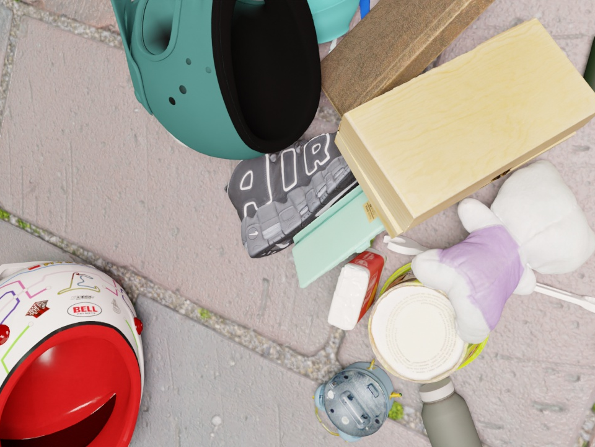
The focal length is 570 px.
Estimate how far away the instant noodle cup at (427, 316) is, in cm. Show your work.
Edge pixels: (385, 281), (468, 364)
Actual size ≈ 14.1 cm
Apparent size = sqrt((468 - 385)^2 + (364 - 281)^2) = 117 px
Distance = focal length * actual size / apparent size = 570 * 14.1 / 117 = 68.7 cm
